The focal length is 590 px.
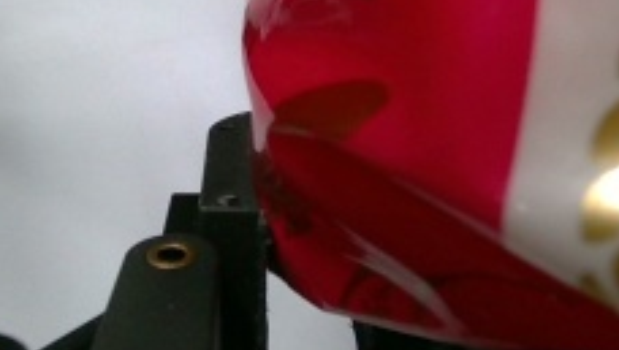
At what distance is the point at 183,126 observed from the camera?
9.77 inches

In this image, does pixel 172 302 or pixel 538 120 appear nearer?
pixel 538 120

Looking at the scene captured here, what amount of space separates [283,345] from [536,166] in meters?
0.162

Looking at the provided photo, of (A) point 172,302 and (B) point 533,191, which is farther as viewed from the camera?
(A) point 172,302

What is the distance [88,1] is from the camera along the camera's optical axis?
28.8cm

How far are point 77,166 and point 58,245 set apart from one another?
3.6 cm

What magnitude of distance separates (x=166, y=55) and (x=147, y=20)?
0.029m

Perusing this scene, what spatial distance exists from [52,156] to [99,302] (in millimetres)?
66

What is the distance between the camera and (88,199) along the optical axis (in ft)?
0.698

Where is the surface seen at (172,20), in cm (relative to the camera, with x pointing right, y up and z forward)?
(-7.1, 8.0, 29.4)

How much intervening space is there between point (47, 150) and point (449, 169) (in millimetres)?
209

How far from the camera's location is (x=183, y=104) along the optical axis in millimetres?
256

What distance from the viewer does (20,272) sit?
0.618 ft

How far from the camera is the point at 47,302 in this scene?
18.4 cm

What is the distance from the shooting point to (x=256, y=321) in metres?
0.083

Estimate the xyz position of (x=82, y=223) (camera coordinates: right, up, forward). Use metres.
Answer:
(-0.081, -0.018, 0.206)

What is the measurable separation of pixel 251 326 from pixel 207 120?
7.09 inches

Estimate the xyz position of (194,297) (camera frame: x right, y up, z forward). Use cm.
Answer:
(-1.3, -1.4, 6.8)

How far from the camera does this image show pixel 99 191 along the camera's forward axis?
0.710 feet

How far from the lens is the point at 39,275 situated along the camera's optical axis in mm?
189
